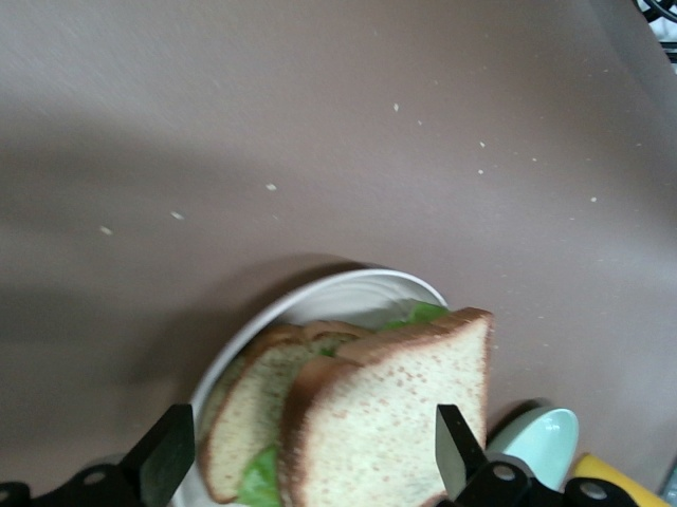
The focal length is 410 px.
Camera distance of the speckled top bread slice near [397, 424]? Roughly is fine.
It's 21 cm away.
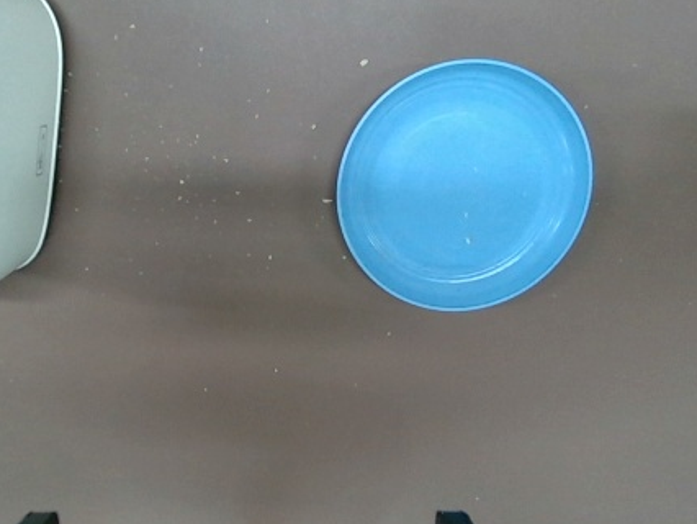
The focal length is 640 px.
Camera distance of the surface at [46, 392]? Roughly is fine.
It's 56 cm away.
